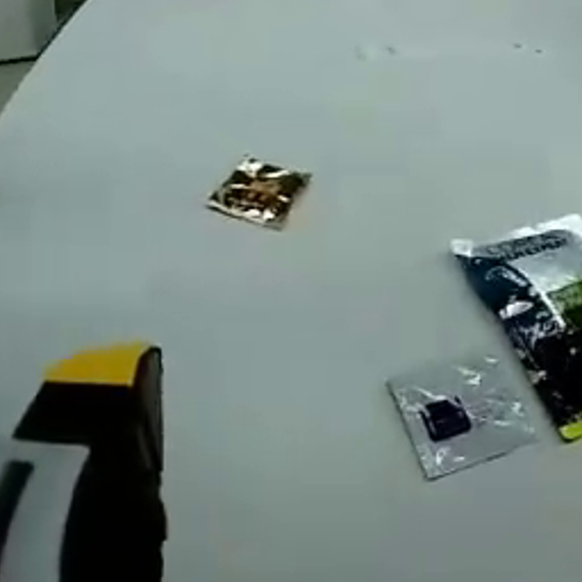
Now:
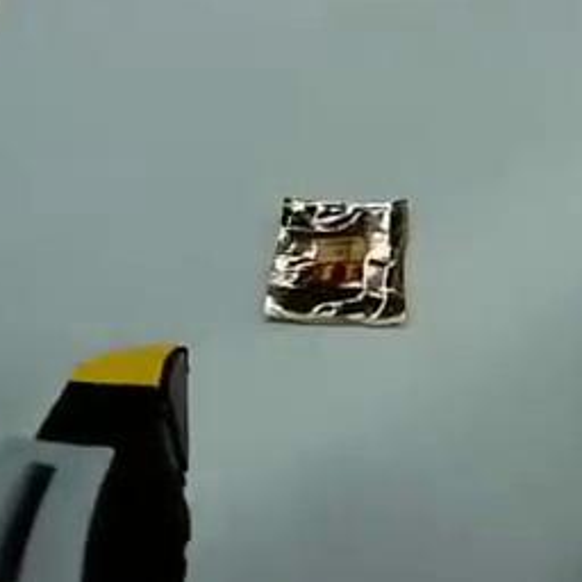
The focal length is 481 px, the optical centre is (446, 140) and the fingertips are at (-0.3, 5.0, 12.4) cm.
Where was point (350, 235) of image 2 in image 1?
[272, 181]
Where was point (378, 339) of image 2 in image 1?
[262, 233]
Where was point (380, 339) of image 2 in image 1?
[263, 234]
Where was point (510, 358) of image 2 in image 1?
[332, 265]
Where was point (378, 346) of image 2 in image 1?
[260, 235]
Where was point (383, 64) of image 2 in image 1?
[338, 109]
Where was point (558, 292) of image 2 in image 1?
[381, 243]
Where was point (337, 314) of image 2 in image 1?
[245, 214]
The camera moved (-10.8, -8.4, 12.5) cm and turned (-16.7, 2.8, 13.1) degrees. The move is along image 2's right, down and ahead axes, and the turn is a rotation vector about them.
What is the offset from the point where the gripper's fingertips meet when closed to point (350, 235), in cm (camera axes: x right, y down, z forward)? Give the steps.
Match in image 1: (272, 181)
Lens distortion: small
Corrected for the turn = (272, 181) rotated by (16.7, -2.8, -13.1) degrees = (242, 83)
Disparity in y = 83 - 235 = -152 px
Pixels from centre = 83 - 140 = -57 px
Depth = (focal length * move down - pixels from centre * move ahead) / disparity = (481 * (-8.4) - (-57) * 12.5) / (-152) = (-4040.4 - (-712.5)) / (-152) = -3327.9 / (-152) = 21.9 cm
Right of the camera ≈ -4.5 cm
Down from the camera ≈ 4.5 cm
From the fingertips = (right, down, depth) - fingertips = (-4.5, 4.5, 21.9) - (-0.3, 5.0, 12.4) = (-4.2, -0.5, 9.5) cm
Would the fingertips close on that exact spot? no
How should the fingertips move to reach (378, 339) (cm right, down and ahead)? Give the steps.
Match in image 1: (262, 233)
Lens distortion: large, but it has little effect on this depth
Corrected for the turn = (262, 233) rotated by (16.7, -2.8, -13.1) degrees = (250, 135)
Disparity in y = 135 - 339 = -204 px
Pixels from centre = 135 - 140 = -5 px
Depth = (focal length * move down - pixels from centre * move ahead) / disparity = (481 * (-8.4) - (-5) * 12.5) / (-204) = (-4040.4 - (-62.5)) / (-204) = -3977.9 / (-204) = 19.5 cm
Right of the camera ≈ -3.0 cm
Down from the camera ≈ 8.7 cm
From the fingertips = (right, down, depth) - fingertips = (-3.0, 8.7, 19.5) - (-0.3, 5.0, 12.4) = (-2.7, 3.7, 7.1) cm
Would the fingertips close on that exact spot? no
